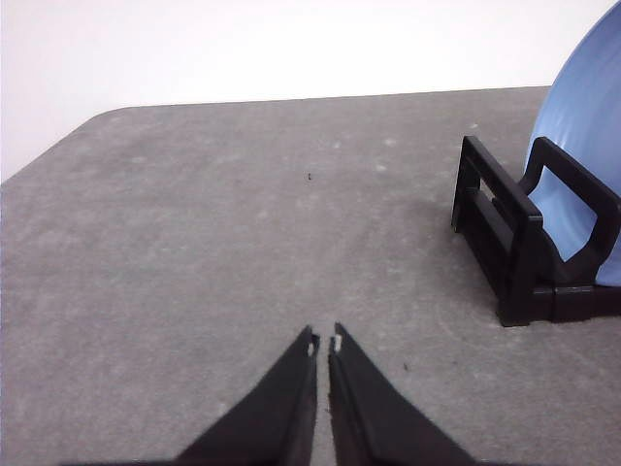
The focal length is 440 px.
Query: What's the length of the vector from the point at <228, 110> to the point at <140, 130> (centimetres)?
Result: 13.4 centimeters
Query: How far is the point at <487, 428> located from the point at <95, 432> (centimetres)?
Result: 20.3 centimeters
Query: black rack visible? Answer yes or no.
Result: yes
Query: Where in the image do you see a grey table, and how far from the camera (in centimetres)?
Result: <194, 243>, 38.1 centimeters
